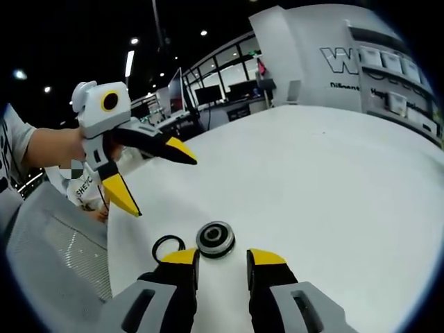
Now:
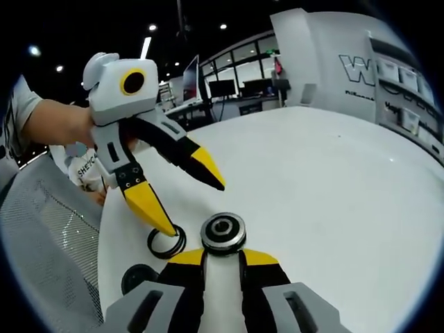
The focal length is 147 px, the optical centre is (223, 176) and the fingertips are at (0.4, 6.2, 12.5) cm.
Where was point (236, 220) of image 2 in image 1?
[224, 227]
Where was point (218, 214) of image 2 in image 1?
[210, 223]
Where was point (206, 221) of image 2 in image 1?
[200, 230]
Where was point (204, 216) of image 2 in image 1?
[198, 225]
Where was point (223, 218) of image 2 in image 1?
[213, 227]
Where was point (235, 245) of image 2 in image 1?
[225, 249]
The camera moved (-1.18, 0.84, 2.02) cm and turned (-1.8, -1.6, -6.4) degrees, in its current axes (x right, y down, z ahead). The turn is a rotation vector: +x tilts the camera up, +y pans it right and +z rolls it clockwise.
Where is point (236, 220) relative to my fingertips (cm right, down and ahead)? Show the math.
Same point in image 1: (224, 227)
Lens distortion: small
Without the rotation = (224, 227) rotated by (1.8, 1.6, 6.4) degrees = (223, 222)
Disparity in x = 223 - 236 = -13 px
Pixels from centre = 223 - 223 = 0 px
Depth = (focal length · move right - pixels from centre · move ahead) / disparity = (147 · (-1.18) - 0 · 2.02) / (-13) = (-173.46 - 0) / (-13) = -173.46 / (-13) = 13.3 cm
Right of the camera = (x - centre x) · depth / focal length = (236 - 223) · 13.3 / 147 = 1.2 cm
Down from the camera = (y - centre y) · depth / focal length = (220 - 176) · 13.3 / 147 = 4.0 cm
Offset = (right, down, depth) - fingertips = (1.2, 4.0, 13.3) - (0.4, 6.2, 12.5) = (0.8, -2.2, 0.8) cm
Between the fingers? no
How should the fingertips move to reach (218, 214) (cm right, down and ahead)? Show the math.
Same point in image 1: (210, 223)
Lens distortion: small
Without the rotation = (210, 223) rotated by (1.8, 1.6, 6.4) degrees = (209, 216)
Disparity in x = 209 - 218 = -9 px, too small to triangulate
Estimated depth ≈ 14.3 cm
Right of the camera = (x - centre x) · depth / focal length = (218 - 223) · 14.3 / 147 = -0.5 cm
Down from the camera = (y - centre y) · depth / focal length = (214 - 176) · 14.3 / 147 = 3.7 cm
Offset = (right, down, depth) - fingertips = (-0.5, 3.7, 14.3) - (0.4, 6.2, 12.5) = (-0.9, -2.5, 1.8) cm
Between the fingers? no
